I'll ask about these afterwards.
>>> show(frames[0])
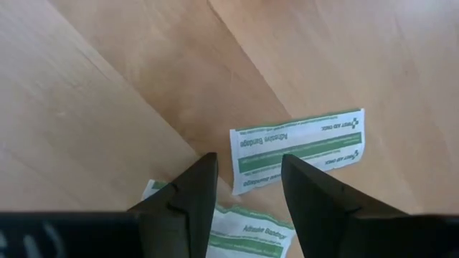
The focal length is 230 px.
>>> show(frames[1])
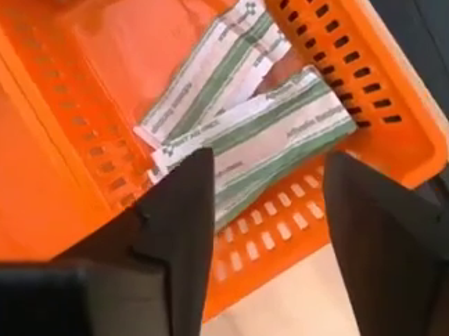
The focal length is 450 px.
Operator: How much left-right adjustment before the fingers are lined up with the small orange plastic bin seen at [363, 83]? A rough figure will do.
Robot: right by 4 centimetres
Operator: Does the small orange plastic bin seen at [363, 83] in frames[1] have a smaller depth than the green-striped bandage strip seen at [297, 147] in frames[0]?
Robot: no
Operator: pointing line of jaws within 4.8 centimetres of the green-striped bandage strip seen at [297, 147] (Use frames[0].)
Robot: yes
